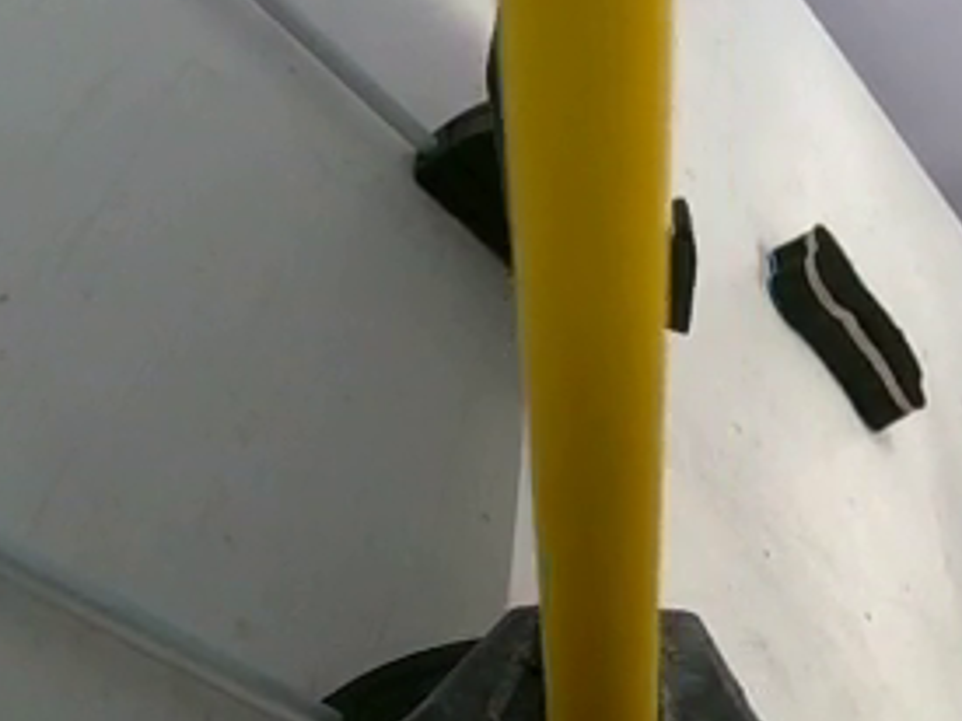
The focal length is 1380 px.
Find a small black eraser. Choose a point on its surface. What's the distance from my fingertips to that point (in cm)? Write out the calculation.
Where the fingertips would meet: pixel (596, 637), depth ≈ 14.9 cm
Small black eraser: pixel (830, 309), depth ≈ 46.0 cm
Ahead = object depth − fingertip depth = 46.0 − 14.9 = 31.1 cm
Right of the fingertips ≈ 6.7 cm
Down from the fingertips ≈ -7.4 cm
Distance = √(ahead² + right² + down²) = √(31.1² + 6.7² + (-7.4)²) = 32.7 cm
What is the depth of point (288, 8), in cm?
28.0
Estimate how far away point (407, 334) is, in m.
0.267
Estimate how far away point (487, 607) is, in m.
0.248
